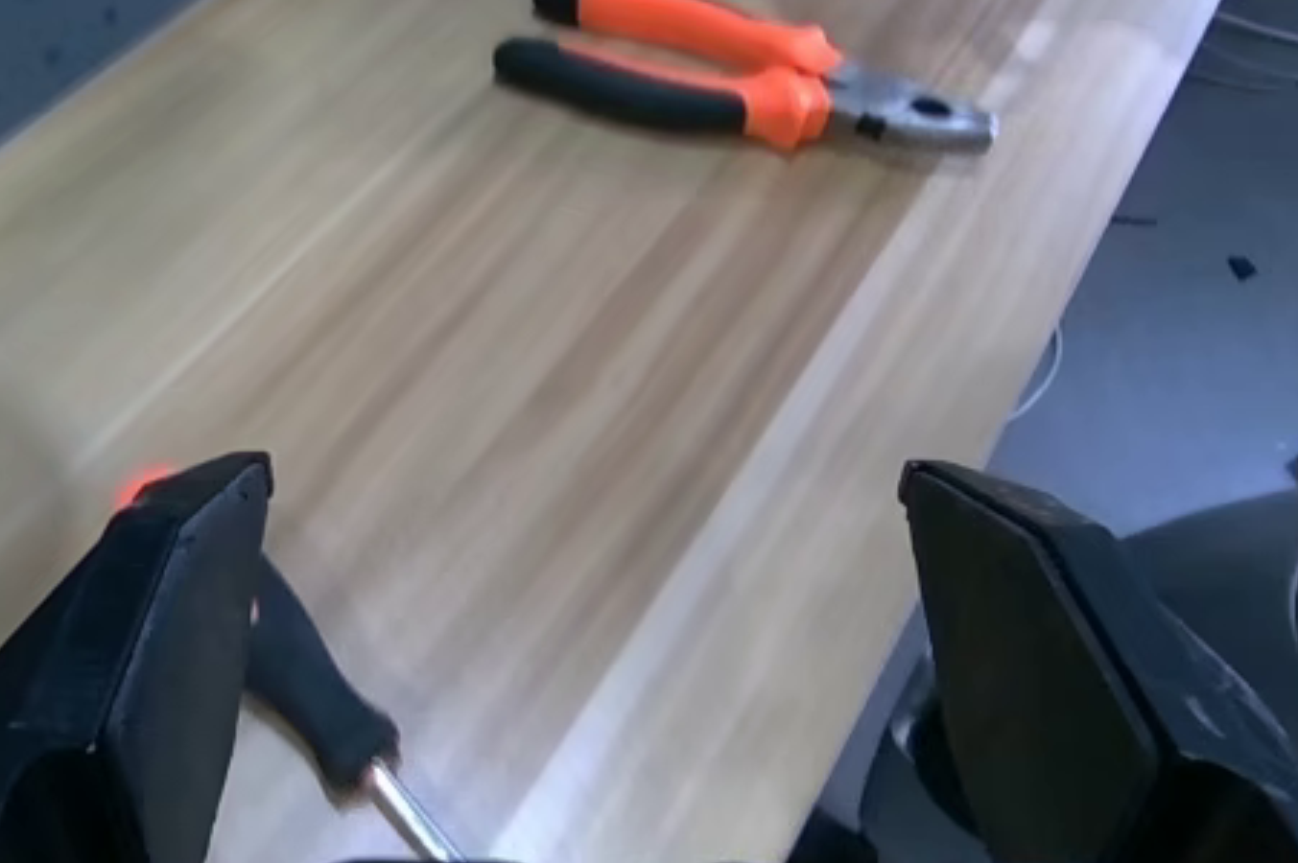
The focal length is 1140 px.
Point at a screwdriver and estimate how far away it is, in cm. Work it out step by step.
Pixel: (292, 677)
Endpoints: (309, 749), (369, 704)
Size in pixels = √((369 - 309)² + (749 - 704)²) = 75 px
Actual size ≈ 1.6 cm
Depth = focal length × actual size / size in pixels = 1140 × 1.6 / 75 = 24.3 cm
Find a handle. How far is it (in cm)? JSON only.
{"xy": [631, 10], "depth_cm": 36.9}
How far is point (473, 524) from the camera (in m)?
0.28
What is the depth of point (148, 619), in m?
0.09
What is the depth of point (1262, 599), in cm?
35.0
